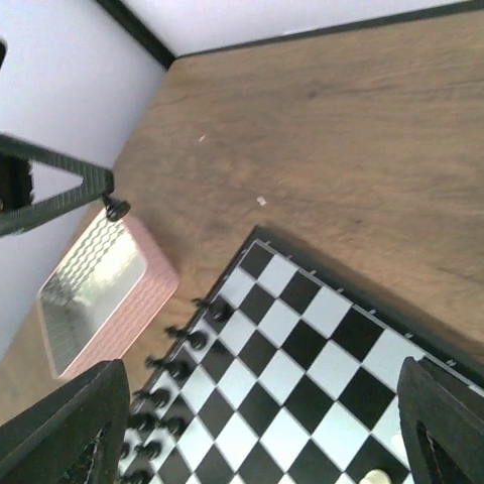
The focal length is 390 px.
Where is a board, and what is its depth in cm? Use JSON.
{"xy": [285, 398], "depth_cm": 30.4}
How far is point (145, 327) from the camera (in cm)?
46.2
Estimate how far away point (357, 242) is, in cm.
34.5
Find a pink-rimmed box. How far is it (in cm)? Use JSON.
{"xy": [115, 279], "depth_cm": 54.2}
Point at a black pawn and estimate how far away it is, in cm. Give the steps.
Location: (196, 338)
Opposite edges: (167, 334), (207, 342)
Span in the image = √((207 - 167)² + (342 - 334)²) = 41 px
Actual span ≈ 4.1 cm
Distance = focal length · actual span / span in the image = 390 · 4.1 / 41 = 39.0 cm
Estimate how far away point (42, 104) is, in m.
0.663
